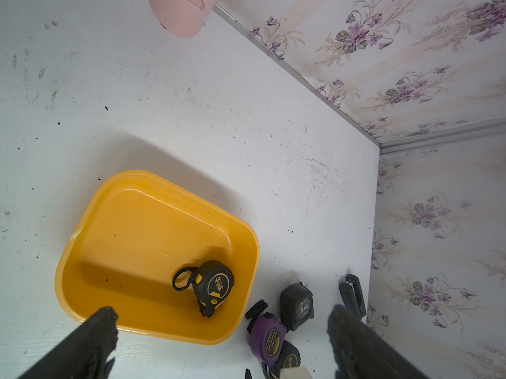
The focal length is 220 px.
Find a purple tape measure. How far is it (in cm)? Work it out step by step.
Pixel: (266, 329)
Edge pixels: (250, 346), (279, 321)
Span in the image = sqrt((279 - 250)^2 + (346 - 321)^2) = 38 px
True span: about 6.8 cm
Distance from the camera = focal length * true span / span in the image = 220 * 6.8 / 38 = 39.4 cm
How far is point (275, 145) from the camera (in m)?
0.467
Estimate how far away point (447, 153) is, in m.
0.632
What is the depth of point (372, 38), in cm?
42.3
